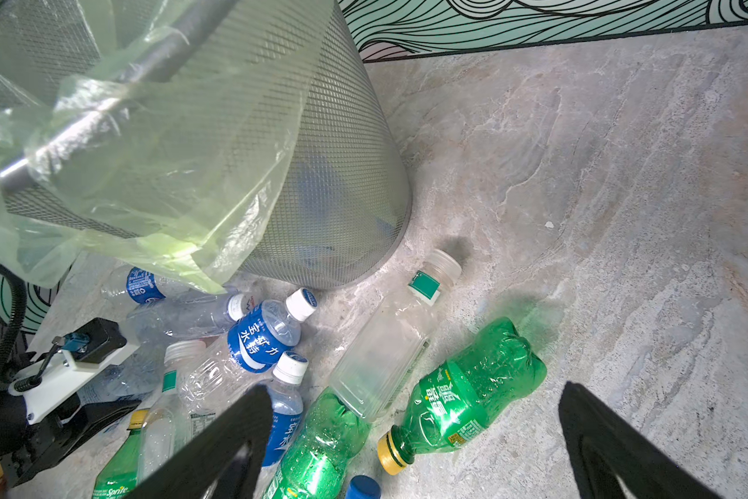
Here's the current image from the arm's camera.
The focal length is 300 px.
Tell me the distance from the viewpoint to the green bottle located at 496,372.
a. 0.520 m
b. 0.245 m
b
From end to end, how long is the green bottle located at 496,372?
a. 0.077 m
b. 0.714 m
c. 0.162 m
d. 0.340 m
c
